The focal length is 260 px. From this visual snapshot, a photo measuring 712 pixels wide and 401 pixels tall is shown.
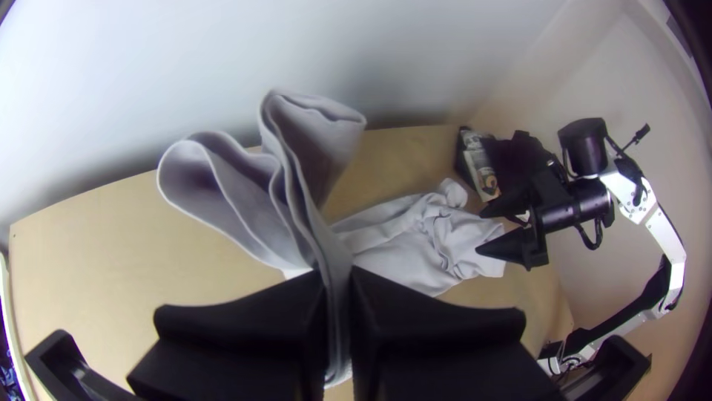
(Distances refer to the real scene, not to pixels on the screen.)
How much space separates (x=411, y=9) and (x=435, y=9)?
6.8 cm

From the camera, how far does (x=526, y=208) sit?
0.309m

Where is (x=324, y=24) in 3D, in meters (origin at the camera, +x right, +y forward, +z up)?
(-0.022, 0.347, 0.298)

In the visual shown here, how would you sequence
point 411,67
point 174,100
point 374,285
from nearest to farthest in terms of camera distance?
point 374,285 < point 174,100 < point 411,67

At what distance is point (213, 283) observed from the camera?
283 mm

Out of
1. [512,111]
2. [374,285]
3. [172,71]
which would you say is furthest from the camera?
[512,111]

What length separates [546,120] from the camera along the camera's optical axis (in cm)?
120.9

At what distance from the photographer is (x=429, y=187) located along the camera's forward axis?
495mm

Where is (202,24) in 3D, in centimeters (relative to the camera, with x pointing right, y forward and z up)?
(-18.7, 25.1, 25.1)

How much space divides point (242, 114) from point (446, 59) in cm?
52.6

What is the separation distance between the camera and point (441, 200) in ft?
1.315

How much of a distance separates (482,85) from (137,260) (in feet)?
3.424

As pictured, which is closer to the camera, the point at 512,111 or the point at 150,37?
the point at 150,37

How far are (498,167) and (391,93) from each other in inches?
12.48

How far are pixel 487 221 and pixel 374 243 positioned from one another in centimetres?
21.3

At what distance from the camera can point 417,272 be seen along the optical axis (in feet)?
1.179

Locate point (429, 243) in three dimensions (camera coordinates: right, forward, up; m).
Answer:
(0.142, 0.378, -0.058)

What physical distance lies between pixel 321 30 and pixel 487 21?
1.550 ft

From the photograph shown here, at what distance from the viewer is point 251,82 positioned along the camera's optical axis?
0.392 meters

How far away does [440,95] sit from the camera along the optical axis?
2.276ft

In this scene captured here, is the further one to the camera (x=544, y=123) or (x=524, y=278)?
(x=544, y=123)

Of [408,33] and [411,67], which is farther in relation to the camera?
[411,67]

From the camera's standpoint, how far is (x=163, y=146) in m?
0.402
